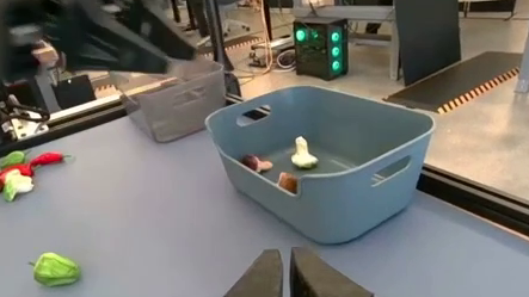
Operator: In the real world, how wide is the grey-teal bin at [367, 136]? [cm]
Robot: Roughly 21.2 cm.
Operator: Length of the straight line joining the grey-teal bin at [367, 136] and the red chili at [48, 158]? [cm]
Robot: My estimate is 46.2 cm.
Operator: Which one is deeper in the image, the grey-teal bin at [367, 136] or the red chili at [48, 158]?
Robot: That's the red chili.
